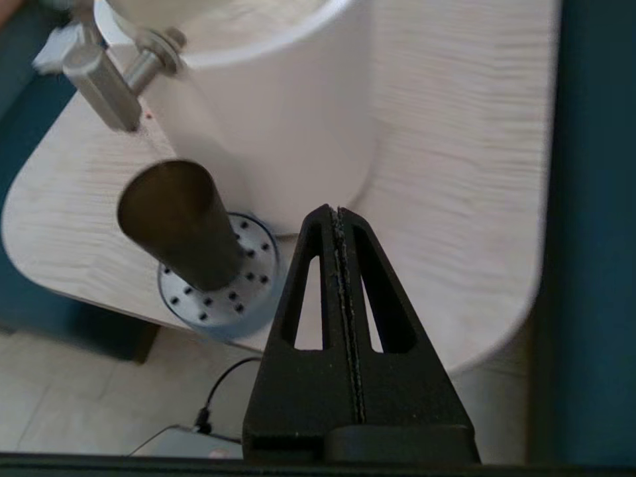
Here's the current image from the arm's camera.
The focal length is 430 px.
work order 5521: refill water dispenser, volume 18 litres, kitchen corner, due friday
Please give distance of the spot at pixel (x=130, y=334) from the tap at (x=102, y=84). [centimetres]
89.8 centimeters
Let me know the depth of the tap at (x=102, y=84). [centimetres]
23.2 centimeters
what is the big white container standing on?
a light wood-look table
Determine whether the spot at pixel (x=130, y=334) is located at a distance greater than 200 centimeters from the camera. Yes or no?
No
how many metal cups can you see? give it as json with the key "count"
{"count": 1}
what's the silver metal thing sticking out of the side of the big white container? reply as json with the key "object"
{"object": "tap"}
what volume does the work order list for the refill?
18 litres
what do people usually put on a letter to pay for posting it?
a stamp
